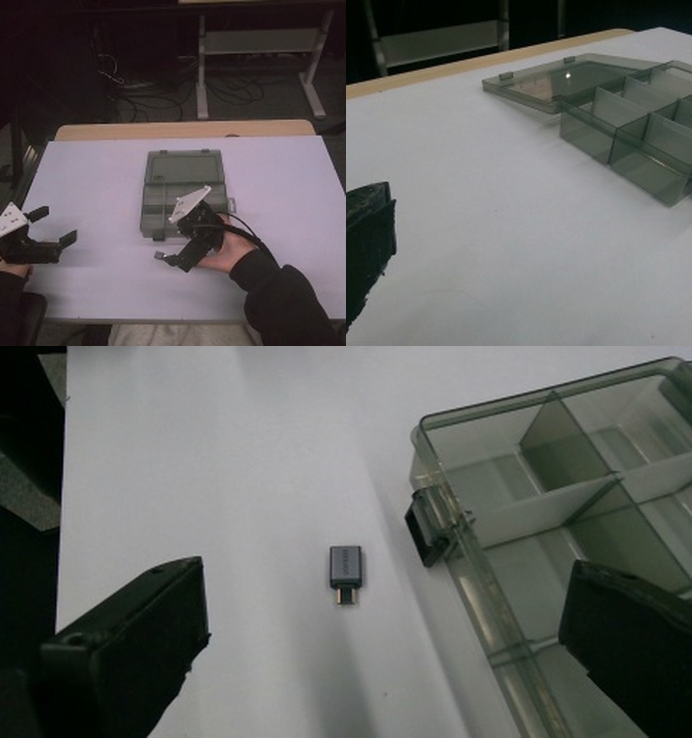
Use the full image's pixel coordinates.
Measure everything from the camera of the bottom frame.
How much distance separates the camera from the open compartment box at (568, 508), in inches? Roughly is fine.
Approximately 6in
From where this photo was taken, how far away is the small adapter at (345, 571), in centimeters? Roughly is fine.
Approximately 16cm
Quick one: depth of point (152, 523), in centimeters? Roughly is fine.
Approximately 18cm
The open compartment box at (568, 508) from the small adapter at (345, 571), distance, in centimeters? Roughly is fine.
Approximately 10cm
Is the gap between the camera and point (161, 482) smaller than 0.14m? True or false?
False
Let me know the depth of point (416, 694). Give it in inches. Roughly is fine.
Approximately 6in
